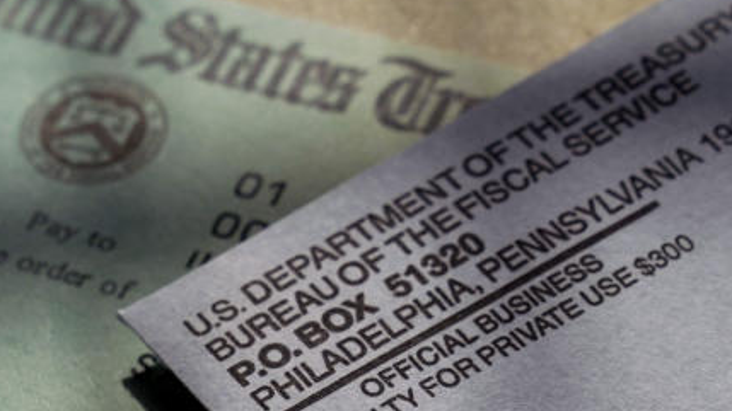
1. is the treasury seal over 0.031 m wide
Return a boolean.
false
